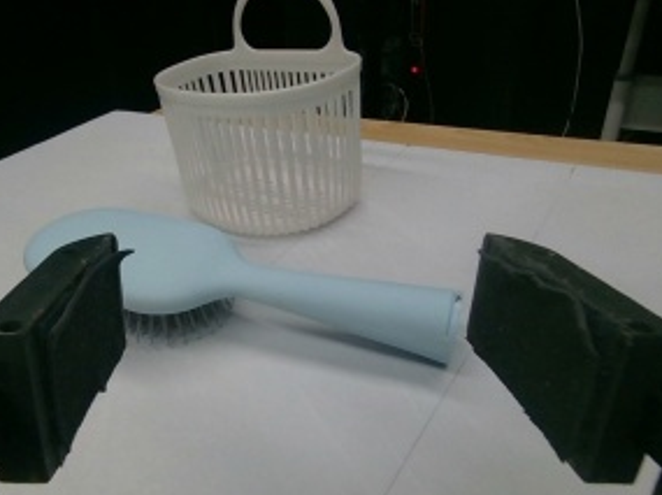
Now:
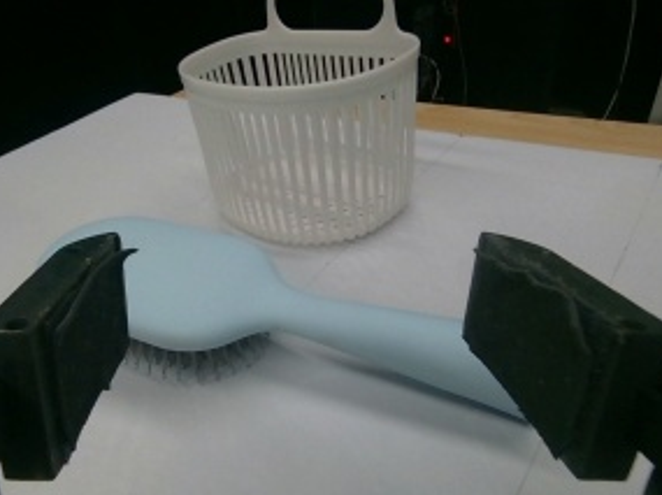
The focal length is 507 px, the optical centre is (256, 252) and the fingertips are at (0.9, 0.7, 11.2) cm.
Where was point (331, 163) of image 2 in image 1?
[287, 167]
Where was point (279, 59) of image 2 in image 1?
[245, 75]
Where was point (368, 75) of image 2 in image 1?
[315, 84]
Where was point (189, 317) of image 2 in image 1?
[160, 284]
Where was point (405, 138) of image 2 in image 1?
[351, 145]
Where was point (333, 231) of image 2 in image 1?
[290, 224]
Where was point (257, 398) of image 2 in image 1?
[219, 356]
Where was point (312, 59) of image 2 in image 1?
[273, 74]
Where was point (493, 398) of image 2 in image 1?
[420, 347]
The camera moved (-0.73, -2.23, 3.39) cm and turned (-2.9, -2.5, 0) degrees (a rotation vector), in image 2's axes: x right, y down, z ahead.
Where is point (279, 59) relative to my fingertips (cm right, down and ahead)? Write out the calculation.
Same point in image 1: (245, 75)
Lens distortion: small
Corrected for the turn = (245, 75) rotated by (2.9, 2.5, 0) degrees = (267, 46)
Parallax in y = 46 - 59 = -13 px
Pixels from centre = 46 - 252 = -206 px
Depth = (focal length * move down - pixels from centre * move ahead) / parallax = (507 * (-2.23) - (-206) * 3.39) / (-13) = (-1130.61 - (-698.34)) / (-13) = -432.27 / (-13) = 33.3 cm
Right of the camera = (x - centre x) * depth / focal length = (279 - 256) * 33.3 / 507 = 1.5 cm
Down from the camera = (y - centre y) * depth / focal length = (59 - 252) * 33.3 / 507 = -12.7 cm
Offset = (right, down, depth) - fingertips = (1.5, -12.7, 33.3) - (0.9, 0.7, 11.2) = (0.6, -13.4, 22.1) cm
Between the fingers? no
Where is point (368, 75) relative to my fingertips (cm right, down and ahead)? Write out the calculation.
Same point in image 1: (315, 84)
Lens distortion: small
Corrected for the turn = (315, 84) rotated by (2.9, 2.5, 0) degrees = (339, 54)
Parallax in x = 339 - 368 = -29 px
Pixels from centre = 339 - 256 = 83 px
Depth = (focal length * move right - pixels from centre * move ahead) / parallax = (507 * (-0.73) - 83 * 3.39) / (-29) = (-370.11 - 281.37) / (-29) = -651.48 / (-29) = 22.5 cm
Right of the camera = (x - centre x) * depth / focal length = (368 - 256) * 22.5 / 507 = 5.0 cm
Down from the camera = (y - centre y) * depth / focal length = (75 - 252) * 22.5 / 507 = -7.9 cm
Offset = (right, down, depth) - fingertips = (5.0, -7.9, 22.5) - (0.9, 0.7, 11.2) = (4.1, -8.6, 11.3) cm
Between the fingers? no
